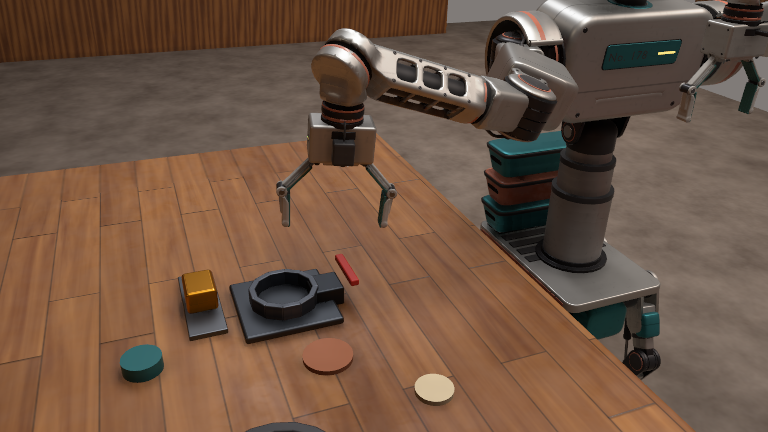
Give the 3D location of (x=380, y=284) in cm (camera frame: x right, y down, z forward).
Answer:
(-0.6, 12.2, 113.6)

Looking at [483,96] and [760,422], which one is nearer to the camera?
[483,96]

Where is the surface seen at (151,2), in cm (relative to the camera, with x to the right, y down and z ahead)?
(-215.9, -198.3, 590.0)

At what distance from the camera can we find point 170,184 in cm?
149.1

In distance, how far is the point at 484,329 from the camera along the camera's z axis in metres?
1.027

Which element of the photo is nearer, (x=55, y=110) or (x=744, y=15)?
(x=744, y=15)

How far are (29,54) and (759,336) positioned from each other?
19.676 feet

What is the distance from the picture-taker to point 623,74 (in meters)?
1.448

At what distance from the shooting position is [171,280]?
1.135 meters

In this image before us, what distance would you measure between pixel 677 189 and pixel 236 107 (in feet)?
9.909

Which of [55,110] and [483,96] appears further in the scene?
[55,110]

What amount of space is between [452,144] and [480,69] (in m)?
1.933

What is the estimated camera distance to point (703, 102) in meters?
4.997

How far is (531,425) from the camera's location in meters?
0.846

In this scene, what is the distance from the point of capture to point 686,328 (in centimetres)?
242.6

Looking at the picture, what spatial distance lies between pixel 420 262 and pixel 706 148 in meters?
3.578

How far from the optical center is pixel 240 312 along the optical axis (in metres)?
1.032

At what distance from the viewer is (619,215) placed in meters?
3.250

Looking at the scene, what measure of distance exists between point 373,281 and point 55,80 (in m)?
5.018

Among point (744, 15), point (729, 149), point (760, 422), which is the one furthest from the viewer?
point (729, 149)

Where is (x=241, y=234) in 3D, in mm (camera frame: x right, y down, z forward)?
(-289, 37, 1287)

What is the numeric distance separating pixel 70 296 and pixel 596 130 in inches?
48.21

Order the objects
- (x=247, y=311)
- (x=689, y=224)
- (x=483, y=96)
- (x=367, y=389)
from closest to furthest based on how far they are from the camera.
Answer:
1. (x=367, y=389)
2. (x=483, y=96)
3. (x=247, y=311)
4. (x=689, y=224)
